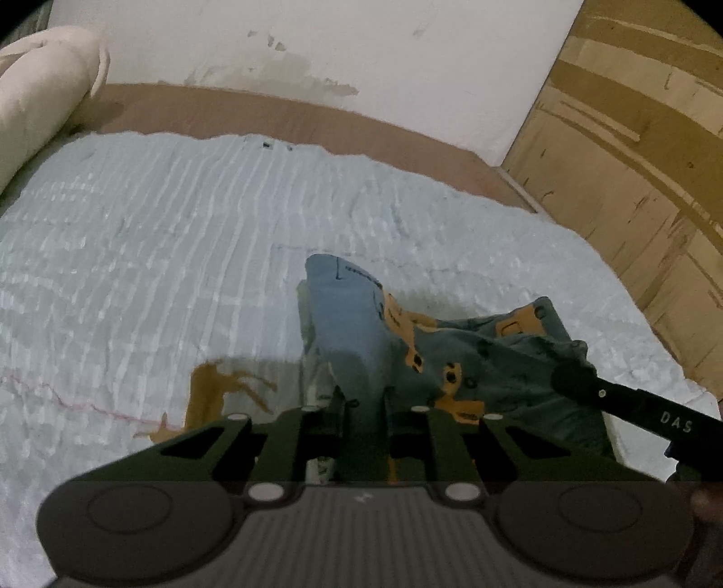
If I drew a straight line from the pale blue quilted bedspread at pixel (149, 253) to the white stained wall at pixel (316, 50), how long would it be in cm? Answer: 114.9
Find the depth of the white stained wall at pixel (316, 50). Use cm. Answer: 95.4
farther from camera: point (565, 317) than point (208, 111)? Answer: no
